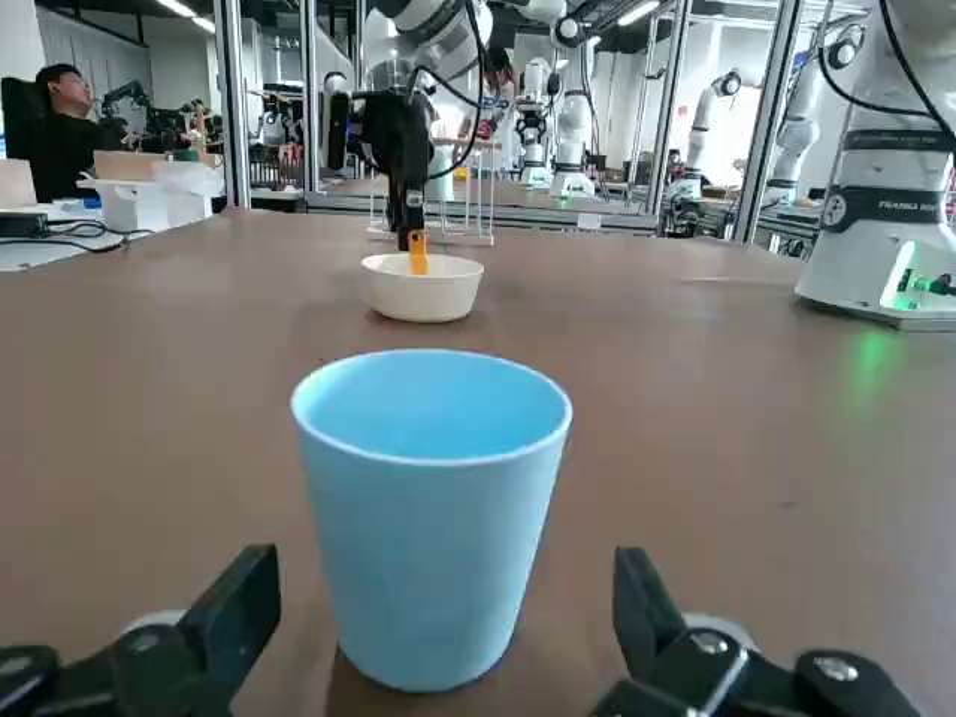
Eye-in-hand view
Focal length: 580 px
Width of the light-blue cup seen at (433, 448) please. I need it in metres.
That'd be about 0.064 metres.
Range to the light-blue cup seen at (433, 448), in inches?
7.8 inches.
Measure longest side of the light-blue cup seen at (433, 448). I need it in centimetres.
Probably 10.3 centimetres.
